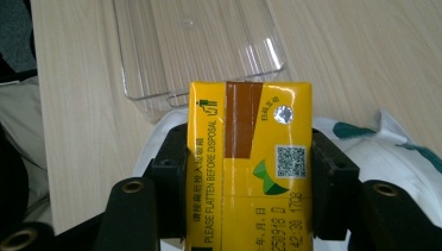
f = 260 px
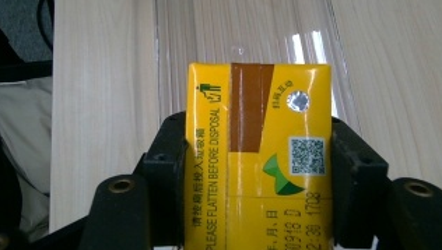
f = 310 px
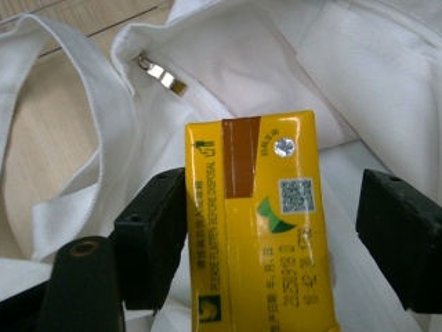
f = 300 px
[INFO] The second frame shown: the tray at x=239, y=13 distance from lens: 34.5 cm
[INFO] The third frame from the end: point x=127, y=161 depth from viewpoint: 29.2 cm
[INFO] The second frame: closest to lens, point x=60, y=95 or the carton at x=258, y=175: The carton at x=258, y=175
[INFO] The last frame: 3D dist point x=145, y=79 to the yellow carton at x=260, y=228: 12.6 cm
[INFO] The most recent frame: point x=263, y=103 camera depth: 18.1 cm
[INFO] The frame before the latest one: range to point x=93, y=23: 33.4 cm
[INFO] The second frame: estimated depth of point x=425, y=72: 33.9 cm
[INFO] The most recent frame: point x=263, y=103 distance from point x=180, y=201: 11.3 cm
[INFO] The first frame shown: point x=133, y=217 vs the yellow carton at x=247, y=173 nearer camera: Point x=133, y=217
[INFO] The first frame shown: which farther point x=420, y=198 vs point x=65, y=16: Point x=65, y=16
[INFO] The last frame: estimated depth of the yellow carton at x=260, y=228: 9.7 cm
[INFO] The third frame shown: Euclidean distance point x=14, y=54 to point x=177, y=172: 17.5 cm
